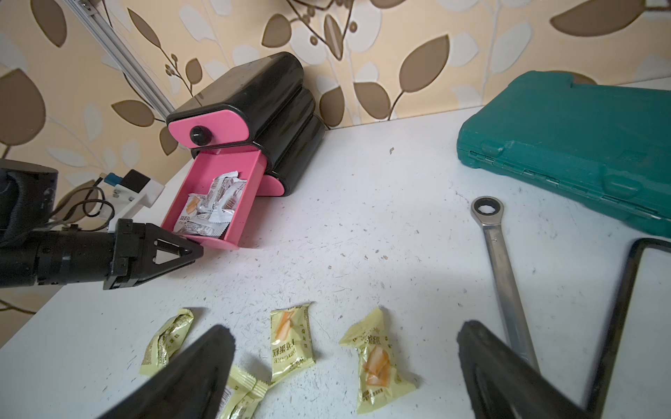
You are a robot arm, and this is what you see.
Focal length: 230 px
Query: When the knob seen at <201, 136> is dragged toward the photo's centre, which side of it leads, left or right?
Result: right
Query: Trimming the image from the top edge downward, which of the knob seen at <201, 136> or the wrench seen at <518, 335> stays visible longer?
Result: the wrench
Query: Which side of the wrench seen at <518, 335>, left or right in the camera view, faces away from the knob seen at <201, 136>?
Result: right
Query: With one ping from a sonar on the camera, would it pick up the echo off the wrench seen at <518, 335> after the one off the knob seen at <201, 136>?
Result: no
Query: Which of the wrench seen at <518, 335> or the knob seen at <201, 136> survives longer if the picture is cropped downward from its top?
Result: the wrench
